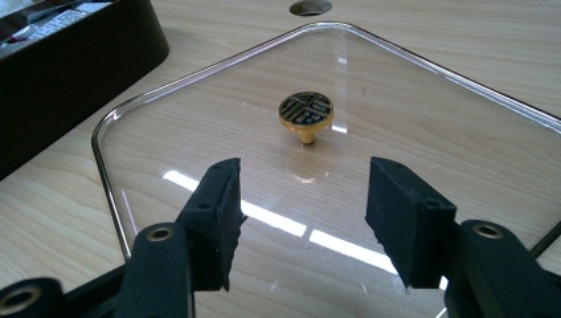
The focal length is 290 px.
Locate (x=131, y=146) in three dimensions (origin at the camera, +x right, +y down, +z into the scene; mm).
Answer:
(-109, -9, 210)

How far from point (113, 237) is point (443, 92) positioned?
24.1 cm

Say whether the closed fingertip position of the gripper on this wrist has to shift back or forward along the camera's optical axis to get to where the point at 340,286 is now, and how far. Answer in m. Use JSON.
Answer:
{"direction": "forward", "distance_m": 0.019}

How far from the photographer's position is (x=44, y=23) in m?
0.25

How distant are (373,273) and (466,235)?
3.08 inches

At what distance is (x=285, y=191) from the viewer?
0.17 metres

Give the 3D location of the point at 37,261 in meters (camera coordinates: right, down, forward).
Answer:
(-0.133, 0.057, 0.157)

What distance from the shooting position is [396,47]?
10.01 inches

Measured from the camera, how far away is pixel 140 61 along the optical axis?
0.872 feet

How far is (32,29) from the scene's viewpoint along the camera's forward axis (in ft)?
0.80

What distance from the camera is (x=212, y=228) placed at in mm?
70

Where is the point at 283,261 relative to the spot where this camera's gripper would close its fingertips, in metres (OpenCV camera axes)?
(-0.007, 0.044, 0.030)

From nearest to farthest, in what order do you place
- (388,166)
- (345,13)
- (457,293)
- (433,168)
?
1. (457,293)
2. (388,166)
3. (433,168)
4. (345,13)

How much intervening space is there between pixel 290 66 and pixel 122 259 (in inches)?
7.66

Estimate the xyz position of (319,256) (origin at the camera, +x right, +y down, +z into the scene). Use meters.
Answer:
(0.020, 0.048, 0.142)

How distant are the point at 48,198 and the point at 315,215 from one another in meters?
0.17

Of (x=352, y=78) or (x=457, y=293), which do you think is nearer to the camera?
(x=457, y=293)

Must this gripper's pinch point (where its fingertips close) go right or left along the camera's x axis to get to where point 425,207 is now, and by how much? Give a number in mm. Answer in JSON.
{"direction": "right", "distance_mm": 27}

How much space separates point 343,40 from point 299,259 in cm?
21.8

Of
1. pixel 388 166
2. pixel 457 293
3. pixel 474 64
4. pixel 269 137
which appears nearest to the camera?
pixel 457 293

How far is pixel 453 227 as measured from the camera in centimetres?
7.0

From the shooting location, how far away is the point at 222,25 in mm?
329

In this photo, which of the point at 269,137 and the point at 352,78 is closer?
the point at 269,137

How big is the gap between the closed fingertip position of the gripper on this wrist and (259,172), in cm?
7.2

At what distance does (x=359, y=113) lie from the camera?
207 millimetres

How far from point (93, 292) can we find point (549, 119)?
247mm

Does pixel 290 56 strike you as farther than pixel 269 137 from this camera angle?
Yes
